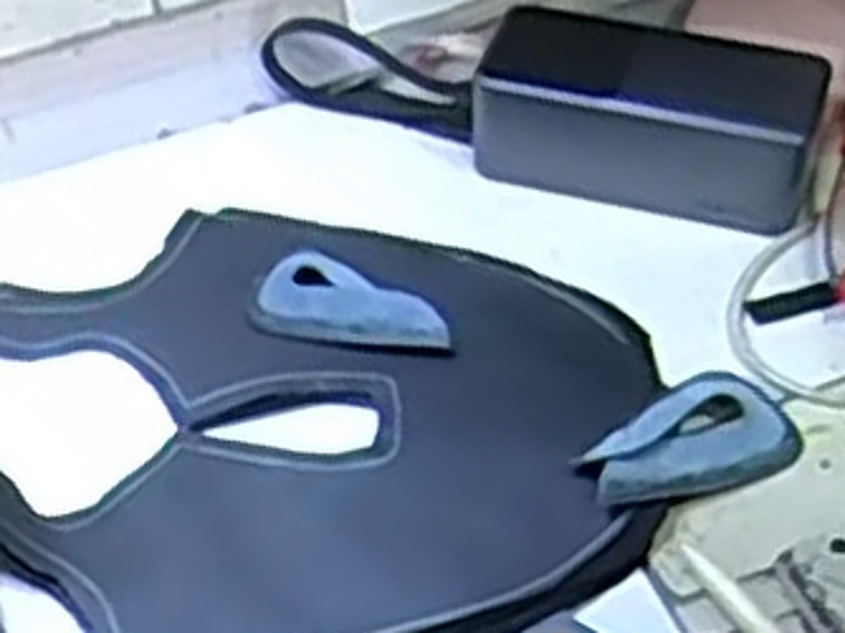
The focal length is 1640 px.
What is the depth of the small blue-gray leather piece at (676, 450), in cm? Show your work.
Edges: (596, 496), (781, 404)
Real size ≈ 6.9 cm
Size in the image = √((781 − 596)² + (496 − 404)²) = 207 px
Distance from the camera = focal length × real size ÷ size in the image = 1640 × 6.9 ÷ 207 = 54.7 cm
